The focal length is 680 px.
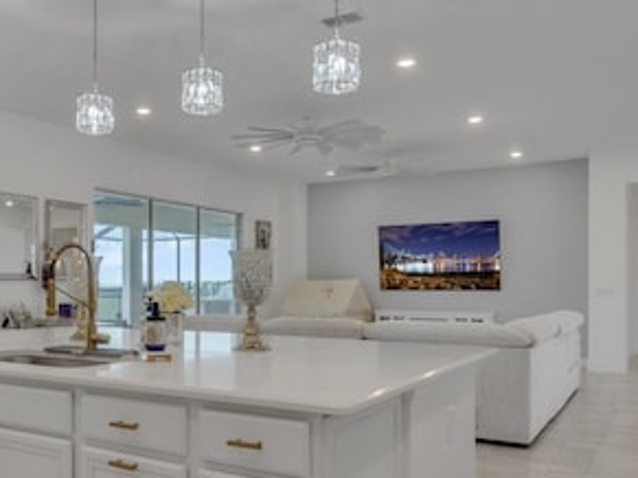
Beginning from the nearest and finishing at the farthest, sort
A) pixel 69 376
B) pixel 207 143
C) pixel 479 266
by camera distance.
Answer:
pixel 69 376 → pixel 207 143 → pixel 479 266

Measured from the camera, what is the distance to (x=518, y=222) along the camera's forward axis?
10.4 meters

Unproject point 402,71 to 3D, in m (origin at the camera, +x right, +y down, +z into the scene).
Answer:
(0.63, -1.33, 5.80)

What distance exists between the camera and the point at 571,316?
23.0 feet

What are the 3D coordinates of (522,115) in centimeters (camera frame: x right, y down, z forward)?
(200, -122, 746)

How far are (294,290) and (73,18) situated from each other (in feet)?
23.9

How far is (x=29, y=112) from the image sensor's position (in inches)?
255

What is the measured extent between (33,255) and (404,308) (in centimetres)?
613

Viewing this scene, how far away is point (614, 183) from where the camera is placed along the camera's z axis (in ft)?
30.7

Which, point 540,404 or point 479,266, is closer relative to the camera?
point 540,404

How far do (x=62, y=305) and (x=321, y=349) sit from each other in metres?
5.04

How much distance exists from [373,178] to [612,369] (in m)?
4.33

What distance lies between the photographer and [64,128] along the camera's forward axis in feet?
23.1

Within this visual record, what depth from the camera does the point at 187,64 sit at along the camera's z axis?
5.29m

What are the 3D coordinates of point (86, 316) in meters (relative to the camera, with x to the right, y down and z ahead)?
(-0.99, 0.33, 2.78)

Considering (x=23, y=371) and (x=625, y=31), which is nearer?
(x=23, y=371)

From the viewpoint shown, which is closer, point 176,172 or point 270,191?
point 176,172

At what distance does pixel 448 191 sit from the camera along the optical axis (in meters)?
10.9

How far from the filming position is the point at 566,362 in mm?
6596

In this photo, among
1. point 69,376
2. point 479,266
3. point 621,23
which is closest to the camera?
point 69,376

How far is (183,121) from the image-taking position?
7101mm

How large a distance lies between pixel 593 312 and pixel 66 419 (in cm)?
831

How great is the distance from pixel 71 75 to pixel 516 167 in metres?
6.94
